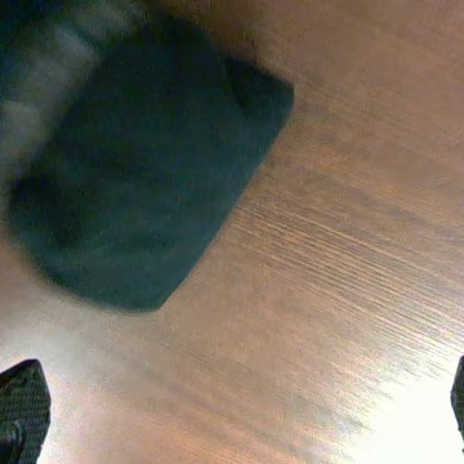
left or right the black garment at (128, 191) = Left.
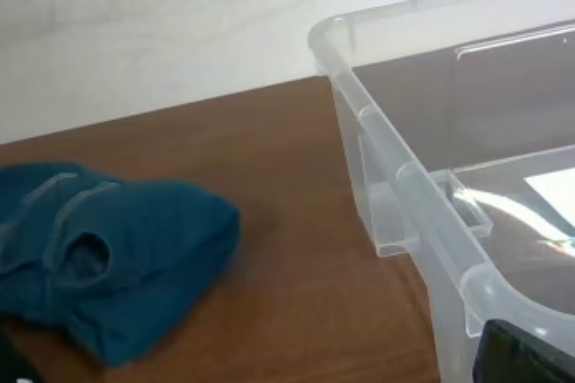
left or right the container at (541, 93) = Right.
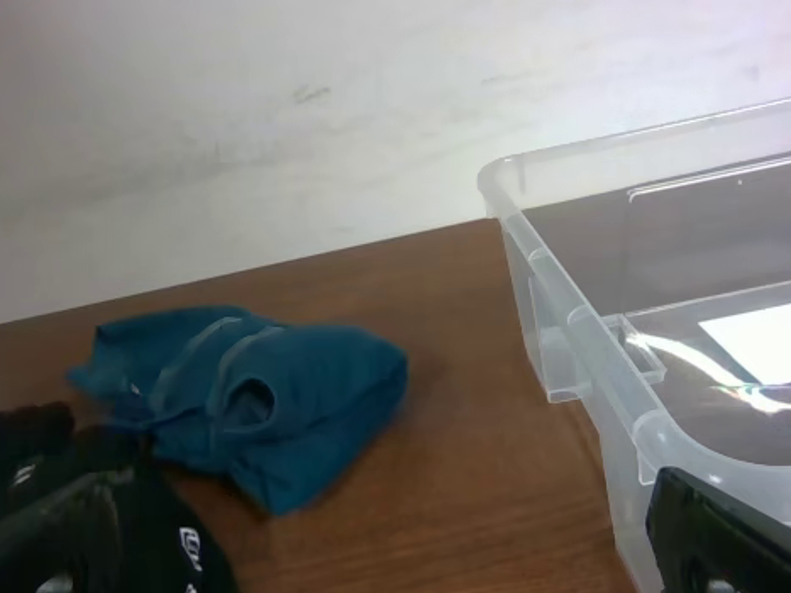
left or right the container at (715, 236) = Right.
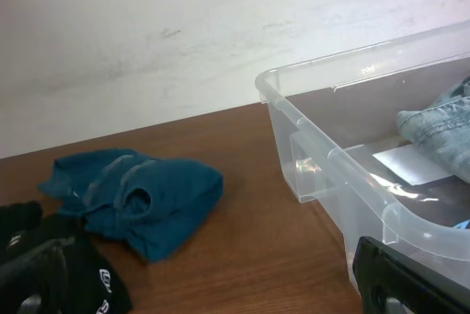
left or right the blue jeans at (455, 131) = Right.
